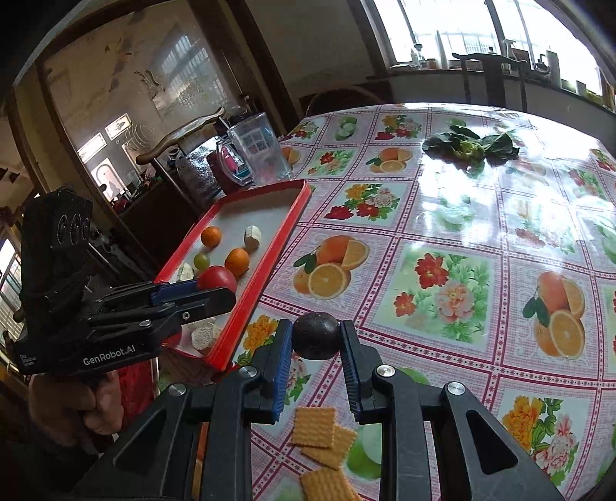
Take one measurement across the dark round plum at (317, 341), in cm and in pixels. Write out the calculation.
Real size ≈ 2.5 cm
Opposite edges: (317, 311), (317, 360)
Apparent size = 360 − 311 = 49 px
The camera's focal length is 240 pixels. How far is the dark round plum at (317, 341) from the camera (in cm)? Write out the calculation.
Distance from the camera = focal length × real size / apparent size = 240 × 2.5 / 49 = 12.2 cm
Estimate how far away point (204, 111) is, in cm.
137.4
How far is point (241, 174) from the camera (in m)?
0.518
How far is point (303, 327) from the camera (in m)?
0.115
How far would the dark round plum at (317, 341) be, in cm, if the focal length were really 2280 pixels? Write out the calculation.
Distance from the camera = focal length × real size / apparent size = 2280 × 2.5 / 49 = 116.3 cm
